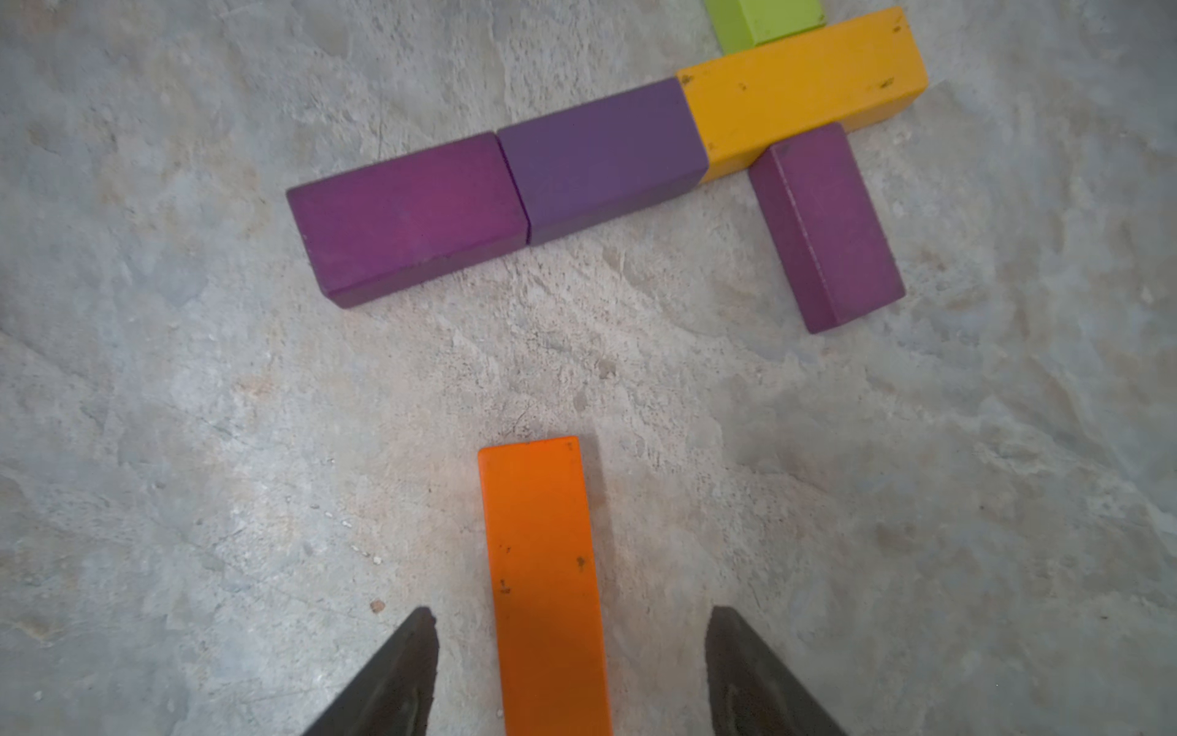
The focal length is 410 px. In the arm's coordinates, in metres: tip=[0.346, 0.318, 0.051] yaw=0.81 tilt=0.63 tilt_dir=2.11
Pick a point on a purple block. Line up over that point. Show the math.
Purple block: at (411, 218)
Spot straight below the gripper: (557, 593)
Gap right in the picture ≈ -0.044 m
Gap up in the picture ≈ 0.099 m
Picture right, in the arm's axes = (cos(yaw), sin(yaw)) = (cos(0.81), sin(0.81)) = (0.689, 0.724)
Picture up, in the arm's axes = (-sin(yaw), cos(yaw)) = (-0.724, 0.689)
Move = gap right · picture right + gap up · picture up = -0.044 · (0.689, 0.724) + 0.099 · (-0.724, 0.689) = (-0.102, 0.036) m
Target = tip + move = (0.346, 0.318) + (-0.102, 0.036) = (0.244, 0.354) m
Distance to move = √((-0.102)² + 0.036²) = 0.108 m
Lined up to begin with (within 0.02 m)? 0.108 ≥ 0.02, so no
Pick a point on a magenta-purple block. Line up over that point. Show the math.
Magenta-purple block: at (807, 177)
Spot straight below the gripper: (557, 593)
Gap right in the picture ≈ 0.084 m
Gap up in the picture ≈ 0.126 m
Picture right, in the arm's axes = (cos(yaw), sin(yaw)) = (cos(0.81), sin(0.81)) = (0.689, 0.724)
Picture up, in the arm's axes = (-sin(yaw), cos(yaw)) = (-0.724, 0.689)
Move = gap right · picture right + gap up · picture up = 0.084 · (0.689, 0.724) + 0.126 · (-0.724, 0.689) = (-0.033, 0.148) m
Target = tip + move = (0.346, 0.318) + (-0.033, 0.148) = (0.313, 0.466) m
Distance to move = √((-0.033)² + 0.148²) = 0.152 m
Lined up to begin with (within 0.02 m)? 0.152 ≥ 0.02, so no
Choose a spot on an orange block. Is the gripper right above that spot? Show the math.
Orange block: at (533, 473)
Spot straight below the gripper: (557, 593)
Gap right in the picture ≈ -0.008 m
Gap up in the picture ≈ 0.031 m
Picture right, in the arm's axes = (cos(yaw), sin(yaw)) = (cos(0.81), sin(0.81)) = (0.689, 0.724)
Picture up, in the arm's axes = (-sin(yaw), cos(yaw)) = (-0.724, 0.689)
Move = gap right · picture right + gap up · picture up = -0.008 · (0.689, 0.724) + 0.031 · (-0.724, 0.689) = (-0.028, 0.016) m
Target = tip + move = (0.346, 0.318) + (-0.028, 0.016) = (0.318, 0.334) m
Distance to move = √((-0.028)² + 0.016²) = 0.032 m
Lined up (within 0.02 m)? 0.032 ≥ 0.02, so no
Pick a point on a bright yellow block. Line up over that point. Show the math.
Bright yellow block: at (848, 72)
Spot straight below the gripper: (557, 593)
Gap right in the picture ≈ 0.103 m
Gap up in the picture ≈ 0.164 m
Picture right, in the arm's axes = (cos(yaw), sin(yaw)) = (cos(0.81), sin(0.81)) = (0.689, 0.724)
Picture up, in the arm's axes = (-sin(yaw), cos(yaw)) = (-0.724, 0.689)
Move = gap right · picture right + gap up · picture up = 0.103 · (0.689, 0.724) + 0.164 · (-0.724, 0.689) = (-0.048, 0.188) m
Target = tip + move = (0.346, 0.318) + (-0.048, 0.188) = (0.298, 0.506) m
Distance to move = √((-0.048)² + 0.188²) = 0.194 m
Lined up to begin with (within 0.02 m)? 0.194 ≥ 0.02, so no
